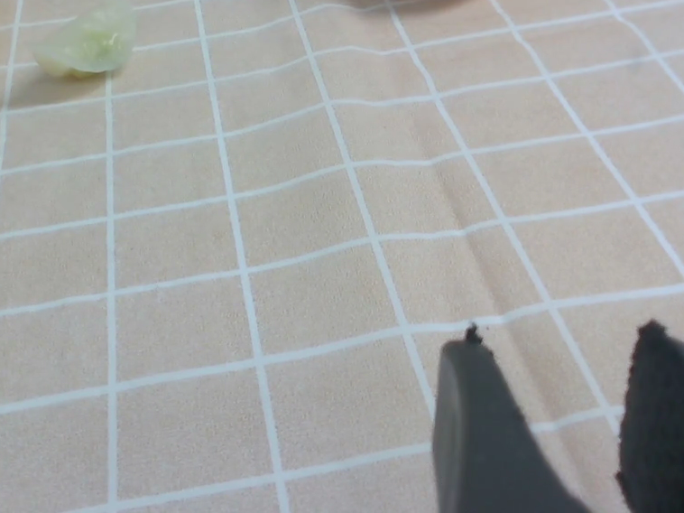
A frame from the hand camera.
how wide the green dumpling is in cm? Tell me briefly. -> Looks like 3.3 cm.
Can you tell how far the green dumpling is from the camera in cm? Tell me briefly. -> Maybe 39.4 cm.
